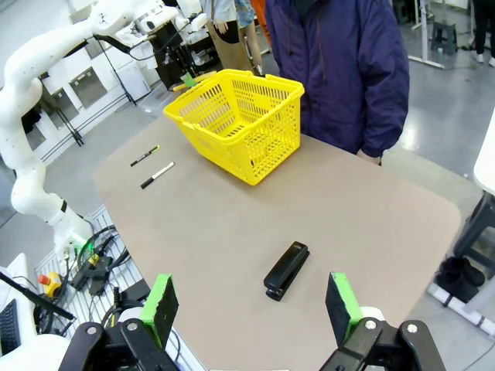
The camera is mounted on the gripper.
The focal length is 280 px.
The span of the black stapler at (286, 270) along its longest direction is 0.119 m.
The basket at (240, 117) sits 0.930 m from the camera.
